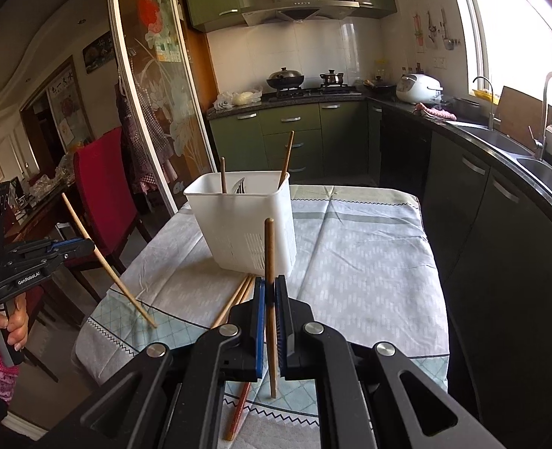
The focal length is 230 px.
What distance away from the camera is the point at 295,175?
1.964 meters

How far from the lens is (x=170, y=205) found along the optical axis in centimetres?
106.4

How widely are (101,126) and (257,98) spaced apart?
203.9 cm

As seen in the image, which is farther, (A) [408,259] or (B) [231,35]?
(B) [231,35]

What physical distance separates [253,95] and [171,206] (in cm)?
128.3

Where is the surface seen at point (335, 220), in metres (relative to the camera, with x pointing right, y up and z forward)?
(0.119, 0.007, 0.454)

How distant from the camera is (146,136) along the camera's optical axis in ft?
2.810

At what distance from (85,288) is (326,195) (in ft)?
5.185

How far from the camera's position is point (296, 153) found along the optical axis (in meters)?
1.835

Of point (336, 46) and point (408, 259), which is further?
point (336, 46)

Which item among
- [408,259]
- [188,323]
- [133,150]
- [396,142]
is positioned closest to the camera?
[188,323]

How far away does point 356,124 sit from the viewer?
5.429 ft

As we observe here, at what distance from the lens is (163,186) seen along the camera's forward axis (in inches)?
39.45

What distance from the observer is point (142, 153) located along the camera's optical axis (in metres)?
1.122

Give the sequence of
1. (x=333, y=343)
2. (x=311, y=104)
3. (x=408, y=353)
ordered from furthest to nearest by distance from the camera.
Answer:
(x=311, y=104) > (x=408, y=353) > (x=333, y=343)

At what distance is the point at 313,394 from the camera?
0.687 ft

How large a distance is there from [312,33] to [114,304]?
2.441 meters

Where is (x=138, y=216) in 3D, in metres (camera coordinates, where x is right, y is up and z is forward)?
(-0.905, 0.055, 1.326)

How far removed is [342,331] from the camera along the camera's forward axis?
0.888 ft

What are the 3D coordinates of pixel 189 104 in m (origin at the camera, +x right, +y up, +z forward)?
(-0.600, 0.851, 1.388)

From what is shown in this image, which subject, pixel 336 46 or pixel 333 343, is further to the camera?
pixel 336 46

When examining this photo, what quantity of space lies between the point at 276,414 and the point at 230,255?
0.245m

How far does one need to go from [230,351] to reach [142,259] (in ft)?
1.566
